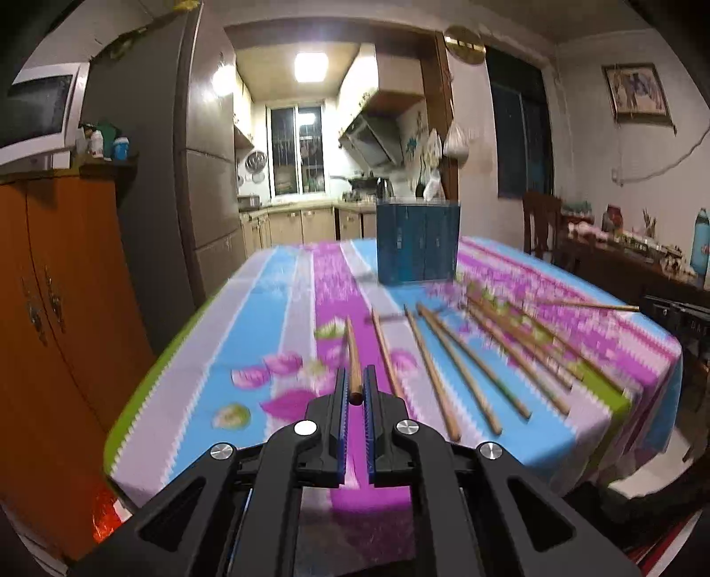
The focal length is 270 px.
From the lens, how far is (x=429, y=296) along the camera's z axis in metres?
0.412

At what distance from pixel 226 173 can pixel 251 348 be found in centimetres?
108.4

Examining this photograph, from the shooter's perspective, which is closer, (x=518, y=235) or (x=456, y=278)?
(x=456, y=278)

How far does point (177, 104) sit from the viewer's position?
22.95 inches

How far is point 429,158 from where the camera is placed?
1.614 metres

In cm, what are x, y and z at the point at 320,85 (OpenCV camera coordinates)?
(-41.2, -262.5, 252.6)

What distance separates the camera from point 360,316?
35.8 cm

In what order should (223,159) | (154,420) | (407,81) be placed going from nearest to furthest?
1. (154,420)
2. (223,159)
3. (407,81)

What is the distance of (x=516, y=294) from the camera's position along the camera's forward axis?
0.403m

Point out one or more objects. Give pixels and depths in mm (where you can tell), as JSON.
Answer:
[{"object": "tall grey fridge", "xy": [177, 155], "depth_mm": 658}, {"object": "wooden chair", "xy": [541, 226], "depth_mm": 1725}, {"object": "dark blue square holder", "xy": [417, 242], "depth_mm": 431}, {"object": "cluttered side table", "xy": [643, 253]}, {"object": "wooden chopstick", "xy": [353, 355]}, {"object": "microwave", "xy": [35, 111]}]

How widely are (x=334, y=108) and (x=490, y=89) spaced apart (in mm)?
2396

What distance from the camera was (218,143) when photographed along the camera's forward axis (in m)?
0.918

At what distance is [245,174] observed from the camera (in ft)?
10.032

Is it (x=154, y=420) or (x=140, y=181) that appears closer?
(x=154, y=420)

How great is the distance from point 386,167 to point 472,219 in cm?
132.2

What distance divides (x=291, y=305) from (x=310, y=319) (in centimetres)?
6.0

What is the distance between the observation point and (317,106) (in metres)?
3.021

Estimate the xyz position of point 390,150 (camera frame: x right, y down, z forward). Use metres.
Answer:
(0.330, -1.387, 2.210)
